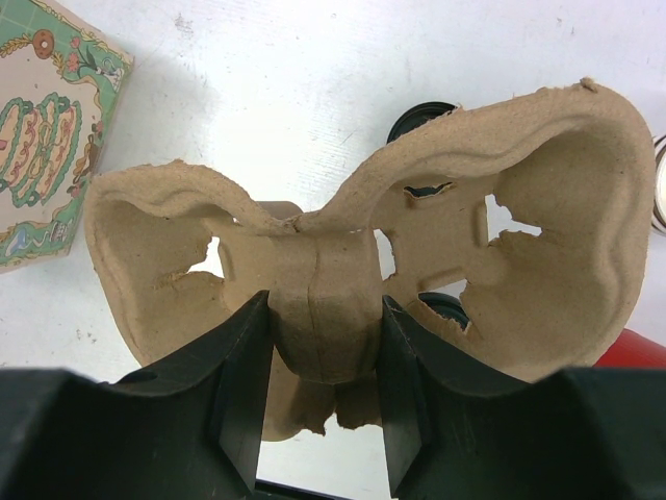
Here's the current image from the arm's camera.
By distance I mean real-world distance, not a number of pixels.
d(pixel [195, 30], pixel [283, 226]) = 342mm
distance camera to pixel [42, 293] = 413mm
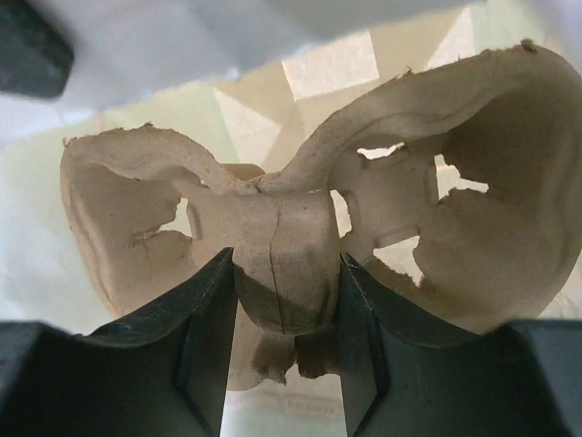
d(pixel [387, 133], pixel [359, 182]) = 38mm
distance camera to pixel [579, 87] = 113mm
